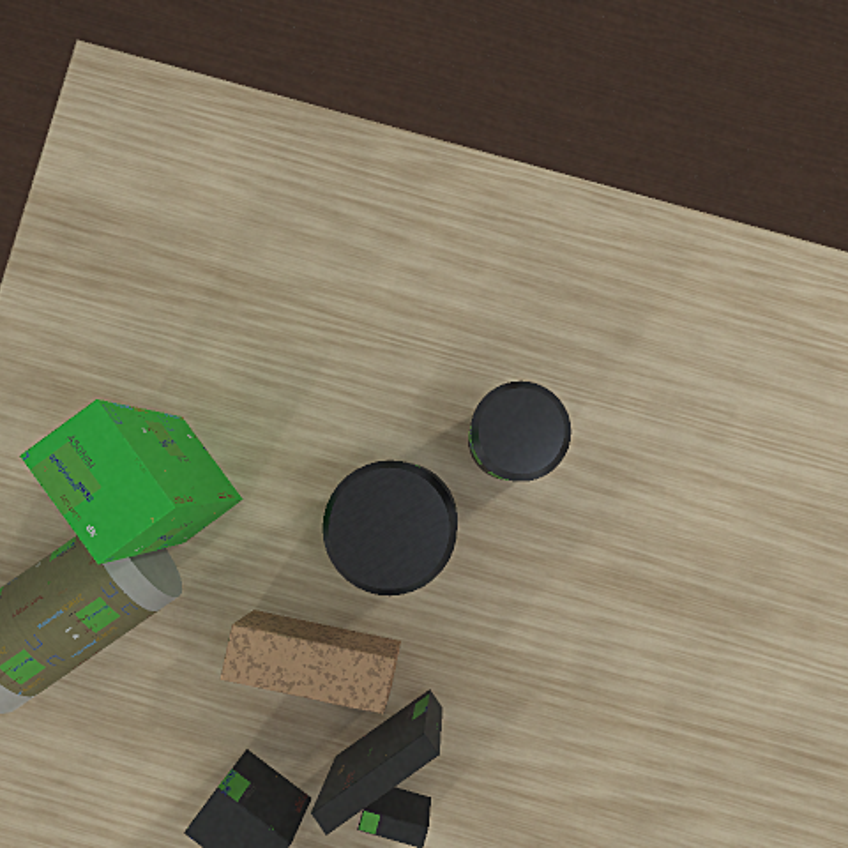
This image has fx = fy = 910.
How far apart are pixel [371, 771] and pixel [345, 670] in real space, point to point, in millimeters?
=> 65
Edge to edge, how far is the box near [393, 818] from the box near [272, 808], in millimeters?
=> 35
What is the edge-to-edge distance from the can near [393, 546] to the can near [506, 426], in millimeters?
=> 24
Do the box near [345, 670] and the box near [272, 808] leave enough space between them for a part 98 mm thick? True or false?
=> False
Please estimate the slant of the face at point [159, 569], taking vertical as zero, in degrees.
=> 0
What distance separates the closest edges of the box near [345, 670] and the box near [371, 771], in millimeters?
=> 14
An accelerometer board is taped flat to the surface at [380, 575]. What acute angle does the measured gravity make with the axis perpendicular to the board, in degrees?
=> 0
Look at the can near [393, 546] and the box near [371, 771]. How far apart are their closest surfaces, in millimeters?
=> 76
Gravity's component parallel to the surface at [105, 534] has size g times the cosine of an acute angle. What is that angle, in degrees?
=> 90
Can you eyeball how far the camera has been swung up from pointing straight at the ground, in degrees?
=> 4
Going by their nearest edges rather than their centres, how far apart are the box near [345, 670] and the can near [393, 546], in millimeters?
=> 42
